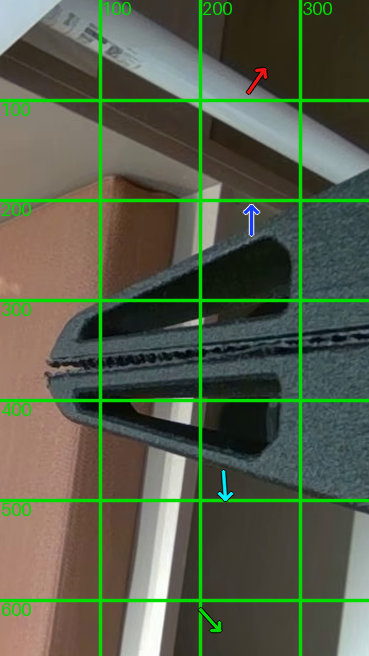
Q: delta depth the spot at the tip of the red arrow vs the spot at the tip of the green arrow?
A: The spot at the tip of the red arrow is 0.315 m farther back.
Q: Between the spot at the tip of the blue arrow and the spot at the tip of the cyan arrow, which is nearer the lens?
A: That would be the spot at the tip of the blue arrow.
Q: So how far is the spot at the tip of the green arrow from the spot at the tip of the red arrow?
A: That's roughly 0.940 m.
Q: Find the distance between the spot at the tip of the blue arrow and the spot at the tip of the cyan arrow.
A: Straight line: 0.486 m.
